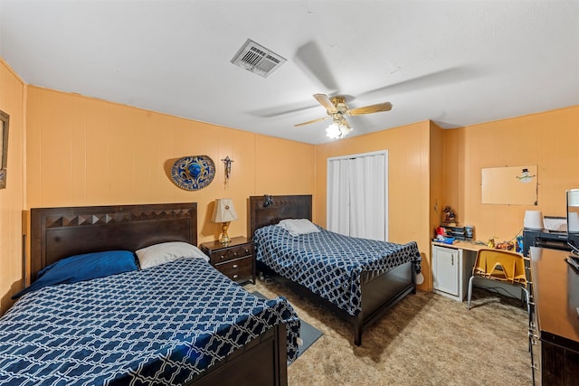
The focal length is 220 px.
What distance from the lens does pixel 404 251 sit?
273 centimetres

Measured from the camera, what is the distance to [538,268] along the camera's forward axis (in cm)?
156

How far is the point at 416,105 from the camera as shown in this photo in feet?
8.09

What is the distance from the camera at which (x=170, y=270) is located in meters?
2.08

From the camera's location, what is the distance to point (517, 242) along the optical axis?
2.80 metres

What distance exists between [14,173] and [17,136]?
13.1 inches

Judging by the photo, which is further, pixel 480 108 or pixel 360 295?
pixel 480 108

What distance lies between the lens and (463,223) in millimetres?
3297

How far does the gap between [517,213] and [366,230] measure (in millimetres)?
1955

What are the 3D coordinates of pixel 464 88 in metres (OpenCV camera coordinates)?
(1.67, -1.00, 2.05)

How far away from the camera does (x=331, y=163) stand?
435cm

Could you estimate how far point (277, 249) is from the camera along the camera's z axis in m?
3.05

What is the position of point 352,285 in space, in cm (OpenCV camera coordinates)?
(61, 89, 208)

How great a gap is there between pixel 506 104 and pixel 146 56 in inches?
141

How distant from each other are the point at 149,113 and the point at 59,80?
809 mm

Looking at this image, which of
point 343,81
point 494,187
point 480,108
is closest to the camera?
point 343,81

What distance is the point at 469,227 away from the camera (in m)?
3.21

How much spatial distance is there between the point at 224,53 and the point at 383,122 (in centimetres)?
240

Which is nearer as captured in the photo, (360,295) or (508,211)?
(360,295)

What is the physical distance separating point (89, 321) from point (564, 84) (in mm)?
4184

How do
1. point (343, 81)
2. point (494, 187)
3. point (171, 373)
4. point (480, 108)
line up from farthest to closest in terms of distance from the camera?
point (494, 187) > point (480, 108) > point (343, 81) > point (171, 373)

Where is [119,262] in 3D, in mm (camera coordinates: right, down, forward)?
(-1618, 664, 2059)
